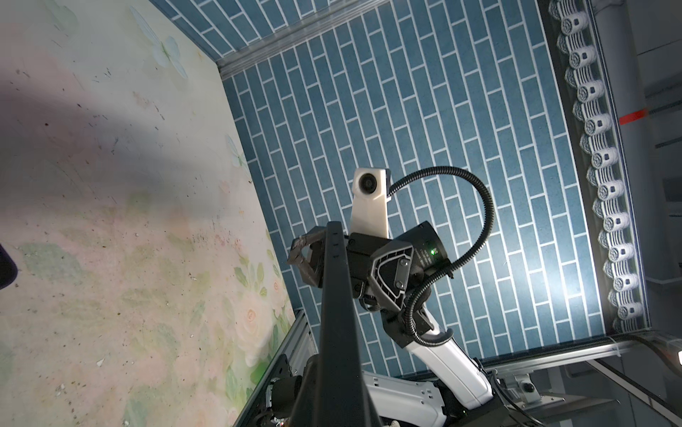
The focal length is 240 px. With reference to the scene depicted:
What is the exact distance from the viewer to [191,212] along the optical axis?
0.405 meters

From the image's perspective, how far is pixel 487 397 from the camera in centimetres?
36.8

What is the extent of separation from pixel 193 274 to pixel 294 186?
42.4cm

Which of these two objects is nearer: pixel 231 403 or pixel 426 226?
pixel 426 226

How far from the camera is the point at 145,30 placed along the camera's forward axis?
0.416 metres

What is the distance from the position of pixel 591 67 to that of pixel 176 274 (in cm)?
98.6

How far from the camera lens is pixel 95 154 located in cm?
27.9

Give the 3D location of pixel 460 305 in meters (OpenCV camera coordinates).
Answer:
(0.379, 0.199, 0.701)

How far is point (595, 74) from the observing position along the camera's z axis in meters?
0.582

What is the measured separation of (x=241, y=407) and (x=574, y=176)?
0.903m

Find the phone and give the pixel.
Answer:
[6,268]

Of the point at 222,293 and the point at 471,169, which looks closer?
the point at 222,293

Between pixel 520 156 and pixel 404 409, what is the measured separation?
640 mm

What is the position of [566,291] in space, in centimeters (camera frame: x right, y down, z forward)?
(64.5, 14.6, 65.3)

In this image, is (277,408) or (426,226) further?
(277,408)

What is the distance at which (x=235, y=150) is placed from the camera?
621mm

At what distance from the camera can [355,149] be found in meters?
0.695

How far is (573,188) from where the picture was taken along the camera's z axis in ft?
2.026
